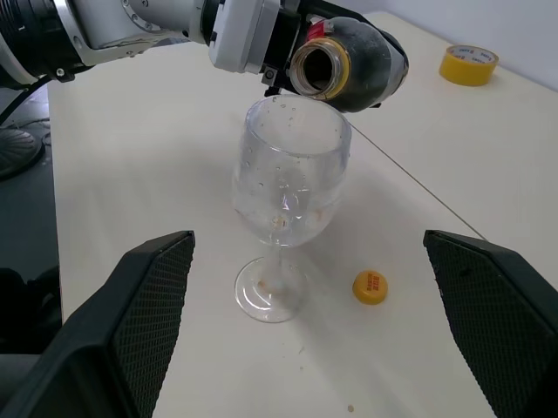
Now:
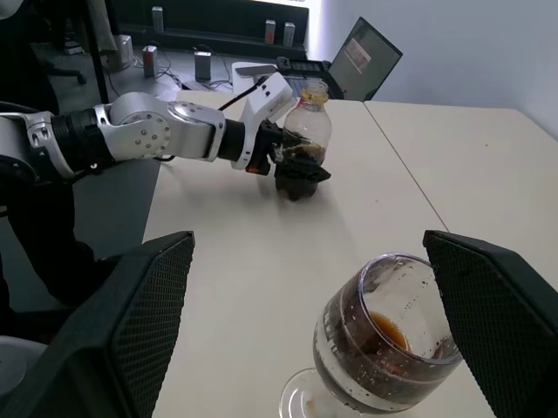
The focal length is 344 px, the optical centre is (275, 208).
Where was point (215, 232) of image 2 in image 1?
[131, 181]
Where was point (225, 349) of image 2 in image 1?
hidden
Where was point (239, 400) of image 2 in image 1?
[198, 306]
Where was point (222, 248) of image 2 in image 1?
[142, 193]
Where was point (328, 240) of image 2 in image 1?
hidden
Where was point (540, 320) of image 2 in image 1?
on the gripper
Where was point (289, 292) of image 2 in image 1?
[218, 209]
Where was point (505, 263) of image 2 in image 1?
on the gripper
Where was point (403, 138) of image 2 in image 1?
hidden
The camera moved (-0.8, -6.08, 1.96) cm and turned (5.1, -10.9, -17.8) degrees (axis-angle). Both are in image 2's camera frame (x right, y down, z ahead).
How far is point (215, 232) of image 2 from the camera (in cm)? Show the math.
In image 1: (131, 181)
Lens distortion: small
Without the rotation = (131, 181) rotated by (-5.1, 10.9, 17.8) degrees = (212, 182)
Disparity in y = 182 - 232 = -50 px
Pixels from centre = 182 - 208 = -26 px
Depth = (focal length · move down - pixels from centre · move ahead) / disparity = (344 · (-6.08) - (-26) · 1.96) / (-50) = (-2091.52 - (-50.96)) / (-50) = -2040.56 / (-50) = 40.8 cm
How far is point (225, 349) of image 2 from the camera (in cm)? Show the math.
In image 1: hidden, so can't triangulate
Depth by eye ≈ 30.1 cm
